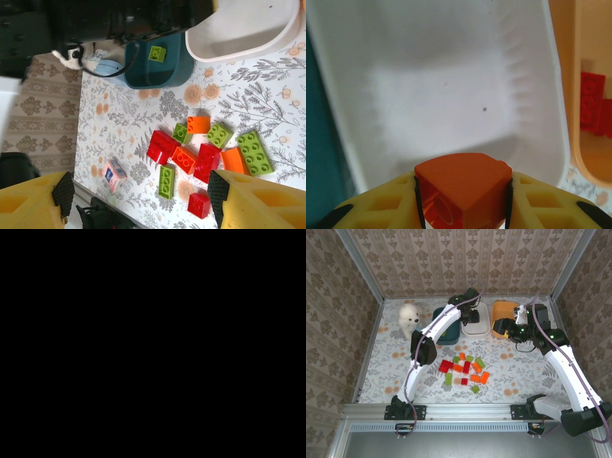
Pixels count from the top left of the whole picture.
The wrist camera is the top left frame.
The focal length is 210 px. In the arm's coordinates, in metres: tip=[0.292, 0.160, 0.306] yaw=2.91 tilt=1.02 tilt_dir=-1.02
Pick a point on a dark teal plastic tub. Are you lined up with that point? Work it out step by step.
Dark teal plastic tub: pixel (179, 72)
Where the gripper would land if lowered vertically: (299, 153)
Gap right in the picture ≈ -0.148 m
Gap up in the picture ≈ 0.146 m
Picture right, in the arm's axes = (cos(yaw), sin(yaw)) = (cos(2.91), sin(2.91)) = (-0.973, 0.230)
Picture up, in the arm's axes = (-sin(yaw), cos(yaw)) = (-0.230, -0.973)
Move = gap right * picture right + gap up * picture up = -0.148 * (-0.973, 0.230) + 0.146 * (-0.230, -0.973) = (0.110, -0.176) m
Goal = tip + move = (0.292, 0.160) + (0.110, -0.176) = (0.402, -0.016) m
Distance to move = sqrt(0.110^2 + (-0.176)^2) = 0.208 m
Lined up (within 0.02 m)? 0.208 >= 0.02, so no
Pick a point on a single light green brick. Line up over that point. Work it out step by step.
Single light green brick: pixel (157, 53)
Where the gripper would land if lowered vertically: (299, 153)
Gap right in the picture ≈ -0.226 m
Gap up in the picture ≈ 0.219 m
Picture right, in the arm's axes = (cos(yaw), sin(yaw)) = (cos(2.91), sin(2.91)) = (-0.973, 0.230)
Picture up, in the arm's axes = (-sin(yaw), cos(yaw)) = (-0.230, -0.973)
Move = gap right * picture right + gap up * picture up = -0.226 * (-0.973, 0.230) + 0.219 * (-0.230, -0.973) = (0.170, -0.265) m
Goal = tip + move = (0.292, 0.160) + (0.170, -0.265) = (0.462, -0.105) m
Distance to move = sqrt(0.170^2 + (-0.265)^2) = 0.315 m
Lined up already (within 0.02 m)? 0.315 >= 0.02, so no
